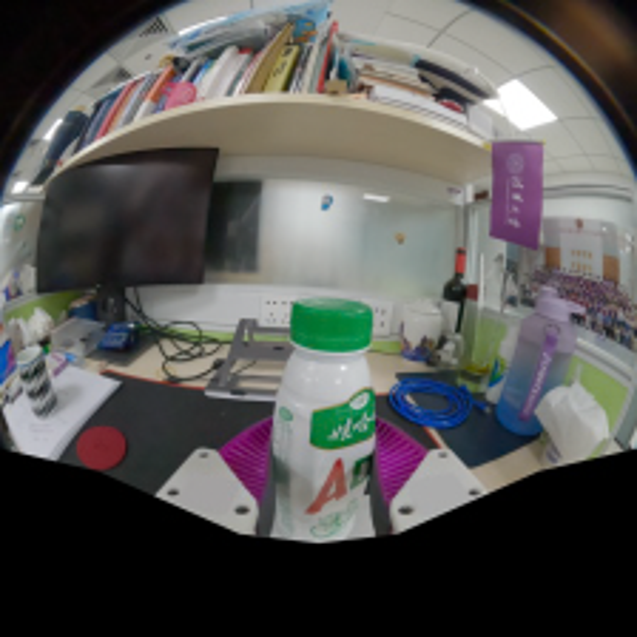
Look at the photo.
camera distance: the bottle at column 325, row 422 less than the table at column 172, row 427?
yes
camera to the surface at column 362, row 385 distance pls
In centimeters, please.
9.9 centimeters
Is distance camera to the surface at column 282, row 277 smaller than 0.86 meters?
yes
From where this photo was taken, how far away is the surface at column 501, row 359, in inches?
14.0 inches
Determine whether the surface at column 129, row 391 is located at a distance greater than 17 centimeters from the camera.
yes
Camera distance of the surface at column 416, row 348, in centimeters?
52.6 centimeters
